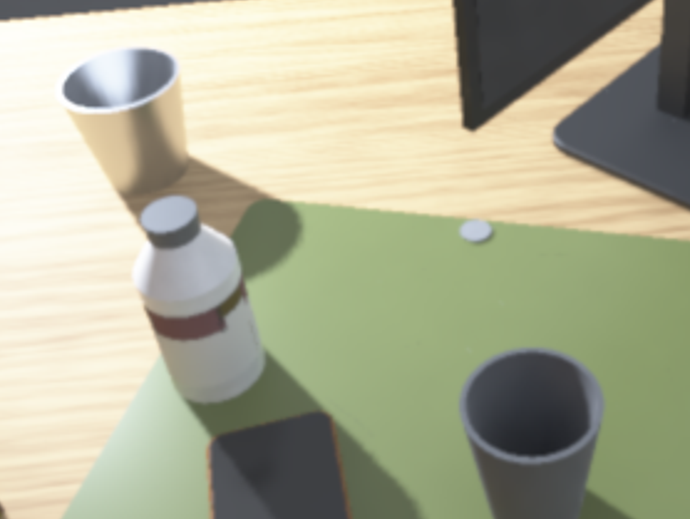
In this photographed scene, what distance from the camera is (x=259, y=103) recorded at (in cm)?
87.4

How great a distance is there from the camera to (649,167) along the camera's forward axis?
72.3 cm

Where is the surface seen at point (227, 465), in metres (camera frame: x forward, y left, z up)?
(0.588, 0.064, -0.114)

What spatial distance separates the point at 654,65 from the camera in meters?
0.820

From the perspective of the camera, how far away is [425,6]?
963mm

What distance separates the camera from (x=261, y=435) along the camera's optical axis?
23.58 inches

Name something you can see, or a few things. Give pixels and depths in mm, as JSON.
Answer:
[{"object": "cup", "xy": [532, 423], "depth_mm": 542}]

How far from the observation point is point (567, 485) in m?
0.488

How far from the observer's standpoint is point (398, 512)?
1.826ft

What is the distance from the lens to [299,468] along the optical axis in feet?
1.898
